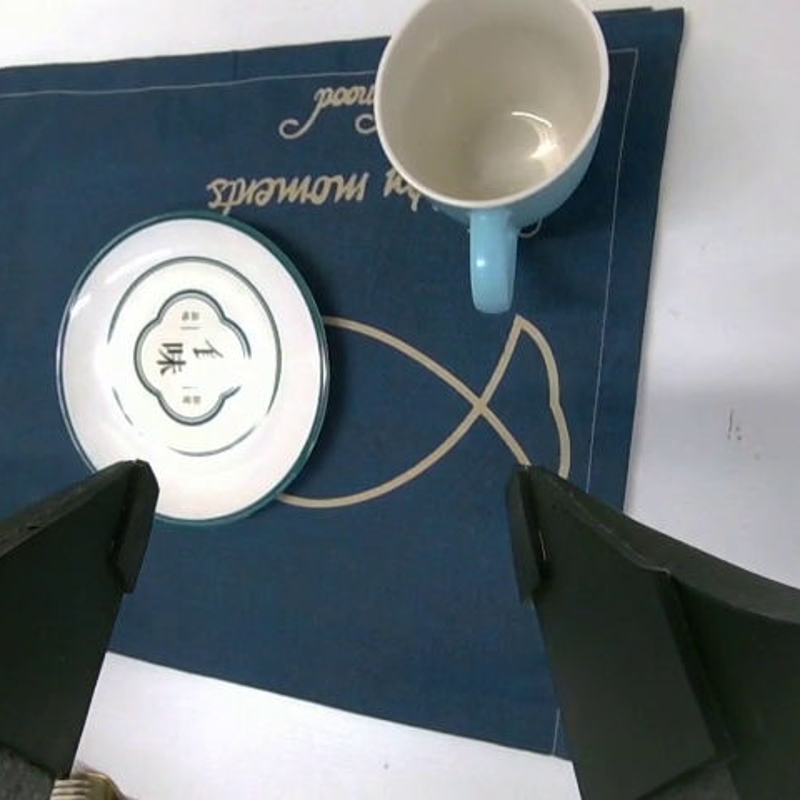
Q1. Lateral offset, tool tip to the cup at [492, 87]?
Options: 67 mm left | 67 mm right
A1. 67 mm right

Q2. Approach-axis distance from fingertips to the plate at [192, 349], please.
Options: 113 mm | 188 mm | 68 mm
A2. 188 mm

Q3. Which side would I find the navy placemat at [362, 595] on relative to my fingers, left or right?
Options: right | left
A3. right

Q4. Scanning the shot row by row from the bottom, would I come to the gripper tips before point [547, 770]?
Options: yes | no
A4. no

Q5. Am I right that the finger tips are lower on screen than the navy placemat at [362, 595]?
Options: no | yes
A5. no

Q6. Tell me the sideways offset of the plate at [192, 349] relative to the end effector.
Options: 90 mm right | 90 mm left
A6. 90 mm left

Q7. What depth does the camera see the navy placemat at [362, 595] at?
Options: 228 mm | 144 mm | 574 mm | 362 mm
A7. 362 mm

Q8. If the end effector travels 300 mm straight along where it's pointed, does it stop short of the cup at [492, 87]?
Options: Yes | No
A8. No

